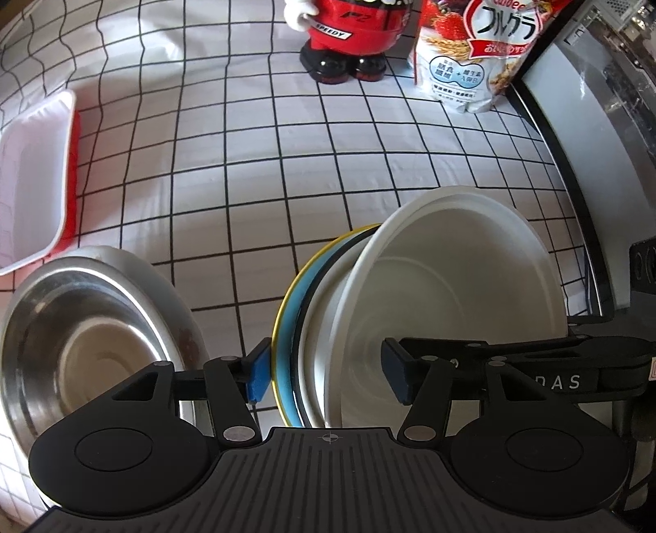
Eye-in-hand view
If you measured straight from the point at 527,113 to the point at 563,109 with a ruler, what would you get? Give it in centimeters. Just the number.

6.2

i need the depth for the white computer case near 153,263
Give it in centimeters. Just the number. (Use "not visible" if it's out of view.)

not visible

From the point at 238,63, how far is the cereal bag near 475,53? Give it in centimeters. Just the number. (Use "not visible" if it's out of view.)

24.5

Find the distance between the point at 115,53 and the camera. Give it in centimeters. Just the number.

19.7

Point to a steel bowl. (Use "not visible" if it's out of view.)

78,340

